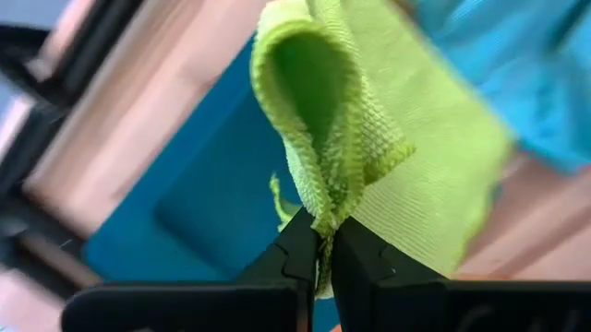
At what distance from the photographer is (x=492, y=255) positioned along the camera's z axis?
283mm

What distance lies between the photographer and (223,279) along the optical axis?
289 millimetres

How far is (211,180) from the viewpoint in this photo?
0.884 feet

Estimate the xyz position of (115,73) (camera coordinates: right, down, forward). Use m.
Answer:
(-0.153, -0.081, 0.250)

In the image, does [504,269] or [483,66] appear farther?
[504,269]

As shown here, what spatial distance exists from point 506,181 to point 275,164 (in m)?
0.203

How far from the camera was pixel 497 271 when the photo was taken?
0.945ft

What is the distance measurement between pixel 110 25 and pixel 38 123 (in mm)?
104

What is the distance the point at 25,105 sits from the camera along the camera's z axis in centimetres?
24.9

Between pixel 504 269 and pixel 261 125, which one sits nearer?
pixel 261 125

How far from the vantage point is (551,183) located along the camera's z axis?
10.17 inches

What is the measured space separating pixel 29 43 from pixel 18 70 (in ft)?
0.090

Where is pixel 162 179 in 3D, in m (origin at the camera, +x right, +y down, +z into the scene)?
(-0.121, 0.009, 0.269)

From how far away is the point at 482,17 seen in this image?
21.6cm

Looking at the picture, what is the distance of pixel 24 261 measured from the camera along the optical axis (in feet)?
0.984

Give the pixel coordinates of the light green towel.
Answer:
(388, 138)

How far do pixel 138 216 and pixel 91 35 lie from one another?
15.7 centimetres
